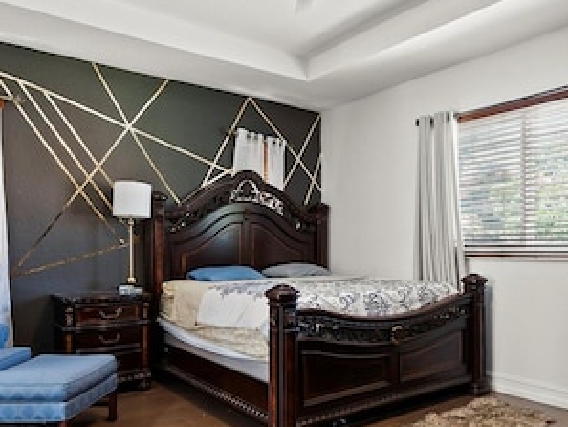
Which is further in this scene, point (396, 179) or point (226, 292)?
point (396, 179)

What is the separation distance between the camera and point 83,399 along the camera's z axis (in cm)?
315

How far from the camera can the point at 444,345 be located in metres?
3.78

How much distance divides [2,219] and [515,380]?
3.96 metres

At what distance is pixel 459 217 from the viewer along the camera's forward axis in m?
4.46

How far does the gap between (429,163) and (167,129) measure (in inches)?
92.6

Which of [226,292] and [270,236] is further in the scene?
[270,236]

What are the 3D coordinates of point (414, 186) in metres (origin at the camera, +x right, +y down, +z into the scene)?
(1.21, -0.23, 4.93)

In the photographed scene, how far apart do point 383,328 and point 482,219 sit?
1.52 metres

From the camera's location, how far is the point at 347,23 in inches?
173

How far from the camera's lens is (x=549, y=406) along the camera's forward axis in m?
3.64

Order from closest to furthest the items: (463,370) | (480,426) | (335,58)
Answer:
(480,426) → (463,370) → (335,58)

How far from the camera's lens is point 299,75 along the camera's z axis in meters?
5.04

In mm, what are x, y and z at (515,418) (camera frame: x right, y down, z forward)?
(1516, 1337, 3353)

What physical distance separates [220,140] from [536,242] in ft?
9.89

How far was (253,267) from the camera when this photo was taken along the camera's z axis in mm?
5339

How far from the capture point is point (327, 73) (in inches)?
190

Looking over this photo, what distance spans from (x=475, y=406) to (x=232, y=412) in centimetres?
168

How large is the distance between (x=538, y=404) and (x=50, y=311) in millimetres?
3774

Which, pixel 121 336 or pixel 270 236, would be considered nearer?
pixel 121 336

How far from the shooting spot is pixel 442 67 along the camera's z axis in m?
4.65

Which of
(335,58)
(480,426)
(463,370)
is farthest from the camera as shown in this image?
(335,58)

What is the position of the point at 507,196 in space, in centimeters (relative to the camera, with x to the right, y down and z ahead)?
(177, -13, 415)
